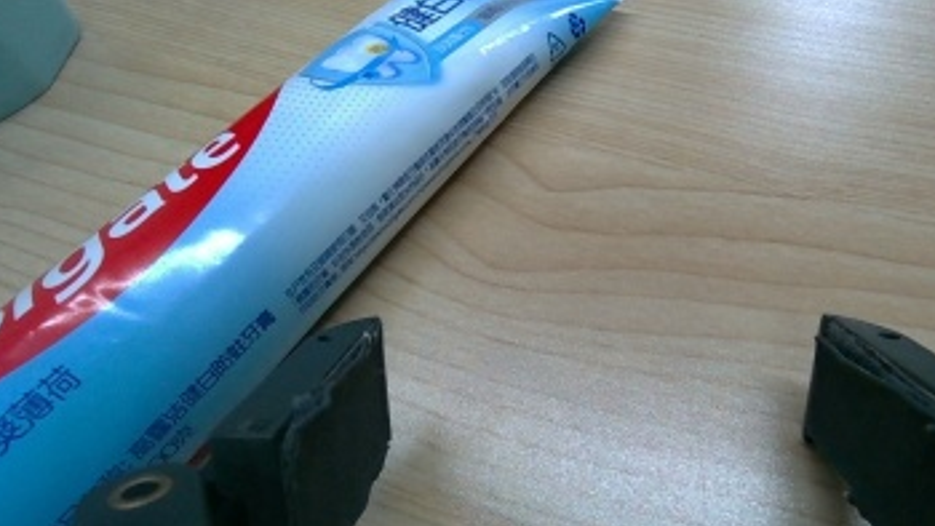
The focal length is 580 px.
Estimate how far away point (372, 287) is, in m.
0.13
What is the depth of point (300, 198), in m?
0.11
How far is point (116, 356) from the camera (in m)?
0.09
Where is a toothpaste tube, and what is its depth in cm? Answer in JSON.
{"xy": [140, 337], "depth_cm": 9.2}
